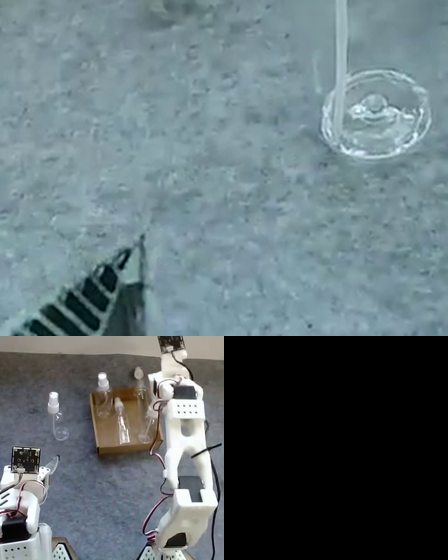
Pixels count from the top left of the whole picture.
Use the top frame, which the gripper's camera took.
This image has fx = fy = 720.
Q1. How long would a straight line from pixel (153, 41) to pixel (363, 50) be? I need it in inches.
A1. 4.6in

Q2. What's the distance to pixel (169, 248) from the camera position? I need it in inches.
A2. 9.6in

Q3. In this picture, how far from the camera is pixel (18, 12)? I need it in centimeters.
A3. 32.7cm

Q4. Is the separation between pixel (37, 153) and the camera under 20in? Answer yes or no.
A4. yes

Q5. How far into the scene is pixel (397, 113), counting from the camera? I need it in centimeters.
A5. 23.5cm

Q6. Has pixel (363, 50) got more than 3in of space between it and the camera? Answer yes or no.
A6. yes

